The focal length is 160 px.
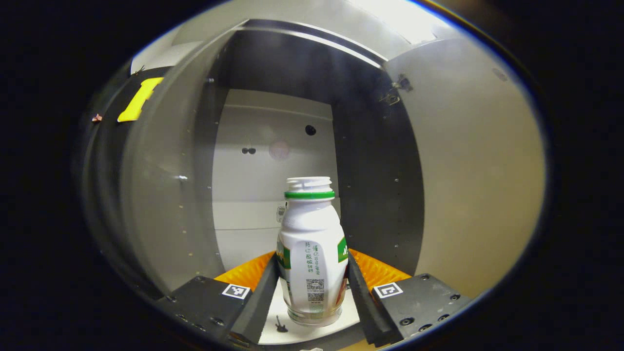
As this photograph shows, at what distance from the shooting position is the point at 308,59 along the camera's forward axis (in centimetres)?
25.5

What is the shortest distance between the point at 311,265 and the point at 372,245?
308mm

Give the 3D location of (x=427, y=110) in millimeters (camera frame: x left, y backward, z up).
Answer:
(-207, -194, 135)

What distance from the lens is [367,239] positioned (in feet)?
1.15

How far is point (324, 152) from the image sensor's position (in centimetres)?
47.2

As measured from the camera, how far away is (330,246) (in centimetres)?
9.8

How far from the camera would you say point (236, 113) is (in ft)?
1.22

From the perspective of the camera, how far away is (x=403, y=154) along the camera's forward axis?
26.5 centimetres

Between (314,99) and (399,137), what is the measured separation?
33.8 centimetres

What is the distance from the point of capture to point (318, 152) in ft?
1.52

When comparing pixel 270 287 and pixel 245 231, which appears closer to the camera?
pixel 270 287

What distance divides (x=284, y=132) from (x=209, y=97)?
0.26 m

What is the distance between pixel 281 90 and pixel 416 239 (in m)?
0.56

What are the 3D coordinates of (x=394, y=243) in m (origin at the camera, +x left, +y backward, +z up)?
(-0.178, -0.273, -0.159)

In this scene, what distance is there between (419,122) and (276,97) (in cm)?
41.3

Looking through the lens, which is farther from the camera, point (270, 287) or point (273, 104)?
point (273, 104)

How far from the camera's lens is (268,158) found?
0.40 metres

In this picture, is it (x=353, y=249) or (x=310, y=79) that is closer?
(x=310, y=79)

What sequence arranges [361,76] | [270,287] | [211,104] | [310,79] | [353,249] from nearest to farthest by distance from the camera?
[270,287]
[211,104]
[361,76]
[310,79]
[353,249]

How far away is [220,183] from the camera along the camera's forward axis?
0.33 m

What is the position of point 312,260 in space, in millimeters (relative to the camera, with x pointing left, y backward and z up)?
(-1, -95, -65)

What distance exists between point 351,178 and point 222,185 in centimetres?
33.7

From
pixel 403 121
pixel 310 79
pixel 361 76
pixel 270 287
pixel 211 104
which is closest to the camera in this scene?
pixel 270 287
